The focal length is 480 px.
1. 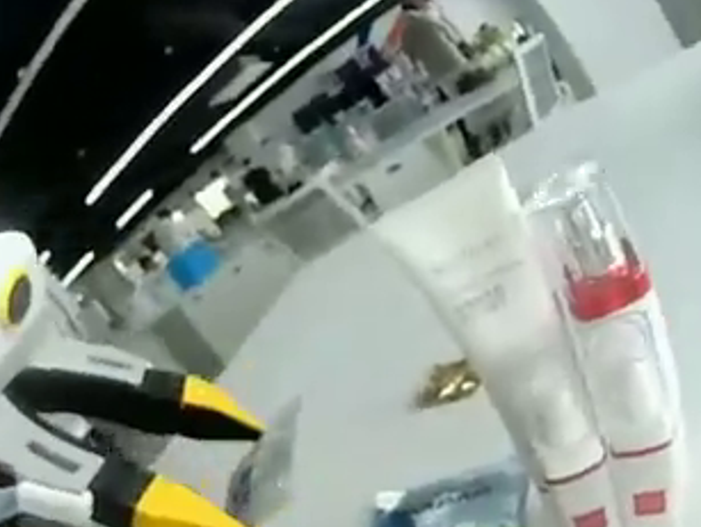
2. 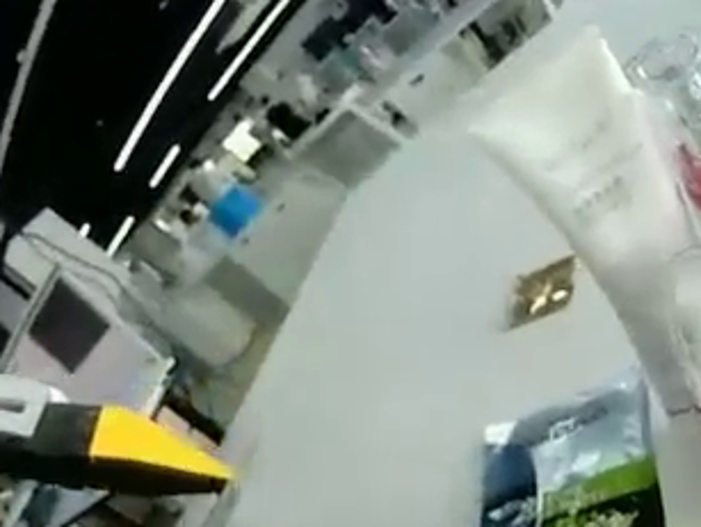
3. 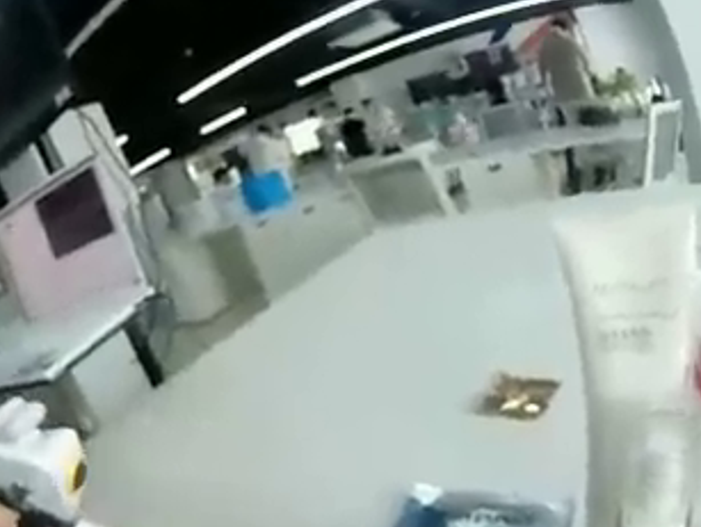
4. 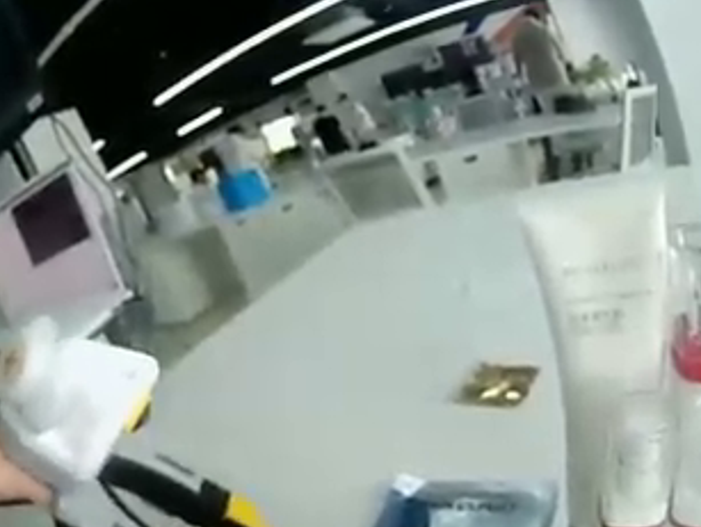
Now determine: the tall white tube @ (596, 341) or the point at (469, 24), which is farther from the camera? point at (469, 24)
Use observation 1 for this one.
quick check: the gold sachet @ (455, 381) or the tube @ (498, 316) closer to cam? tube
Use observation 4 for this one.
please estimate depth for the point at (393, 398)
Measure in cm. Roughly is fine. 44
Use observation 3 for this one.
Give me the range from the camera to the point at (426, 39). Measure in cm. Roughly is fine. 464
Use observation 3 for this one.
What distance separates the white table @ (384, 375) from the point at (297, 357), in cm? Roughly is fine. 17
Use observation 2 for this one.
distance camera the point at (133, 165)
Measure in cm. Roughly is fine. 472
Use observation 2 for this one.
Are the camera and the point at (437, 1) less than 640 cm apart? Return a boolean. True
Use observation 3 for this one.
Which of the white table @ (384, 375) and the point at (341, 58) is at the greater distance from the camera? point at (341, 58)
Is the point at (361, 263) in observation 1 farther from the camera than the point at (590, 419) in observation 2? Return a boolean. True
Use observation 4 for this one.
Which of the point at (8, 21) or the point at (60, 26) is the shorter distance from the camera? point at (8, 21)
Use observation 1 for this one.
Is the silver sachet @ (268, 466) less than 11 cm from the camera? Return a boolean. False
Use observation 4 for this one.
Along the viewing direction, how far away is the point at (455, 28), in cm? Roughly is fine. 453
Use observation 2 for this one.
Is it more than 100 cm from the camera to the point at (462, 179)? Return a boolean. False
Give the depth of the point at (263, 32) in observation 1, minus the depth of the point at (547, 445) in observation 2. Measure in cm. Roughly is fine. 427
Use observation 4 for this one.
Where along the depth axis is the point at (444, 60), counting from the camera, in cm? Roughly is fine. 462
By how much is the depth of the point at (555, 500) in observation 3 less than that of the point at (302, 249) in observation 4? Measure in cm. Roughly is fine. 263
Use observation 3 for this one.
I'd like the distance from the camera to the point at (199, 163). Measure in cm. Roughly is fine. 504
